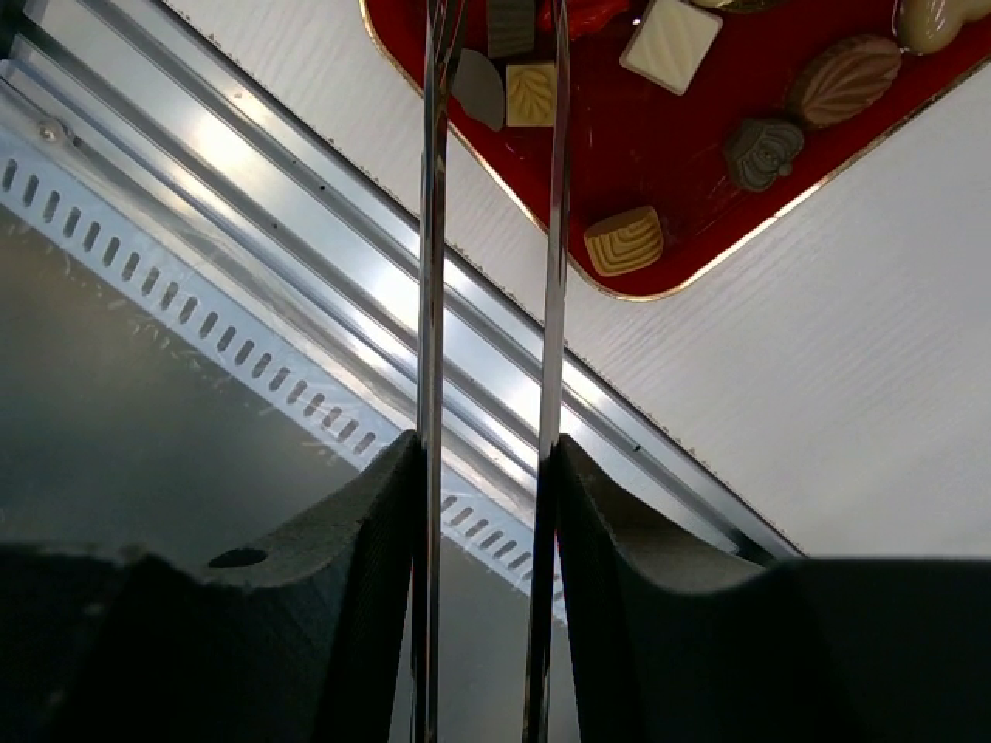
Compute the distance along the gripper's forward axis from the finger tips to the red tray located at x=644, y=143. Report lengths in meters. approx. 0.134 meters
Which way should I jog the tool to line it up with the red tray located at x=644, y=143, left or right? right
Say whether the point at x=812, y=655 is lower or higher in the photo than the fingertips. lower
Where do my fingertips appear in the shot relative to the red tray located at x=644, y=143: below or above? below
